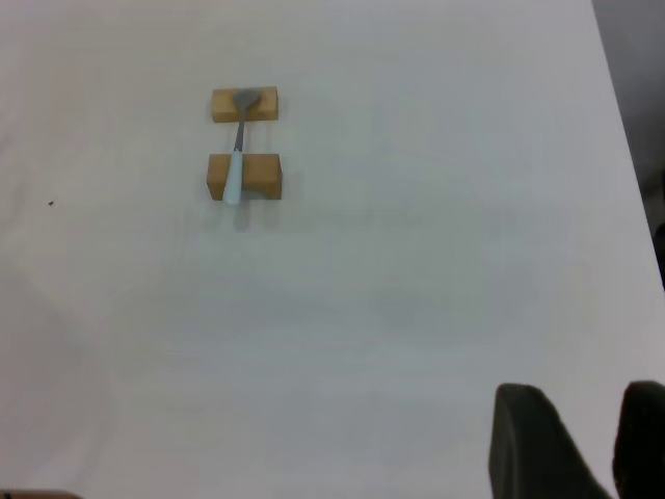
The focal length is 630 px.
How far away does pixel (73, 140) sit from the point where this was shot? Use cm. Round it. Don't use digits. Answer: Fifty-nine centimetres
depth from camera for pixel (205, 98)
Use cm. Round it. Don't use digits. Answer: Sixty-two centimetres
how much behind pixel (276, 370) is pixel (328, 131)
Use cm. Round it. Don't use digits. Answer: Eleven centimetres
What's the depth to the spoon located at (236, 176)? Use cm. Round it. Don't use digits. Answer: Fifty-three centimetres
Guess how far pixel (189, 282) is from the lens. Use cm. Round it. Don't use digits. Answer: Fifty-two centimetres
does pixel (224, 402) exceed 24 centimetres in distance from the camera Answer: Yes
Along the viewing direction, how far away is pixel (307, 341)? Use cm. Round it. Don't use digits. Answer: Forty-nine centimetres
